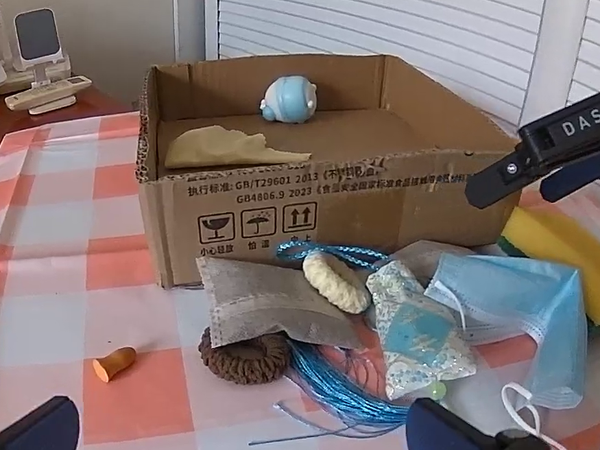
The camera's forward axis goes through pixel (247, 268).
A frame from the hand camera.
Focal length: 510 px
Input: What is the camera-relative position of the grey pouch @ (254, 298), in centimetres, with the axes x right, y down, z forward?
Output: (0.6, 1.1, 26.3)
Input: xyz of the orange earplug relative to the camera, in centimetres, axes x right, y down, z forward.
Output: (-6.6, 4.4, 25.5)
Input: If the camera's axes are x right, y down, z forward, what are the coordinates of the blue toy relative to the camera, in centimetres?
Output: (4.5, -16.2, 43.9)
